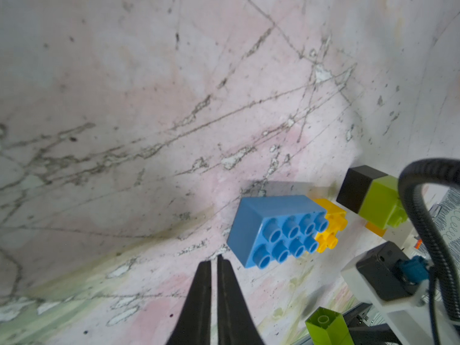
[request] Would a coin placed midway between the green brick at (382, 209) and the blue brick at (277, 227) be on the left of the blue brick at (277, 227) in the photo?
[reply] No.
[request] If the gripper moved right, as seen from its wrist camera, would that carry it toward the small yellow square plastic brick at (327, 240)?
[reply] Yes.
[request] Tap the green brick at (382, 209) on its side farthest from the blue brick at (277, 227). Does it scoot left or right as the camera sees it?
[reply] Left.
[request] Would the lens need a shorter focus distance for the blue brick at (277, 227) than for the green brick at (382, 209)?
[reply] Yes.
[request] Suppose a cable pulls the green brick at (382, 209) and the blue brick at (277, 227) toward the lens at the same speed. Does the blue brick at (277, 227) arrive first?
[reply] Yes.
